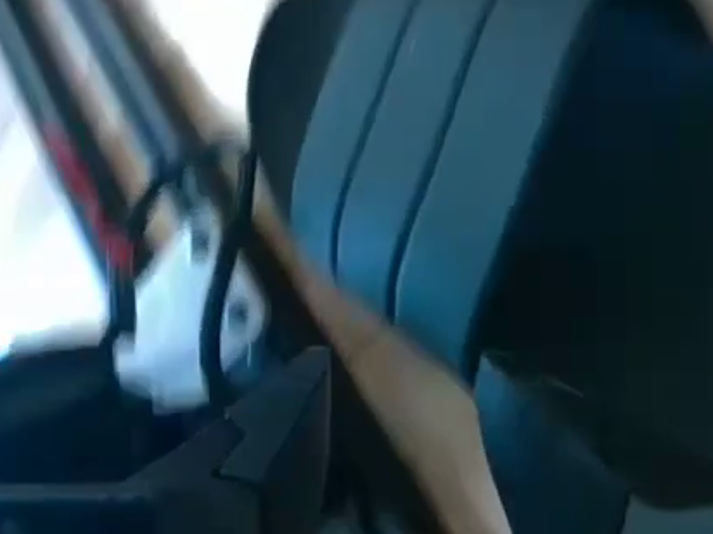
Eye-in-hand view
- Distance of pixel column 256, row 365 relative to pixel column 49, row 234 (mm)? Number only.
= 179
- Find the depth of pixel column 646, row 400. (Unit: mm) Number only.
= 117
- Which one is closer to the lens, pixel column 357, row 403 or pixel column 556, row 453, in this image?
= pixel column 556, row 453
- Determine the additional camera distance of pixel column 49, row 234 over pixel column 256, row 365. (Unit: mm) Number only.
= 113
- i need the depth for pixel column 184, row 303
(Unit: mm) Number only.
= 198
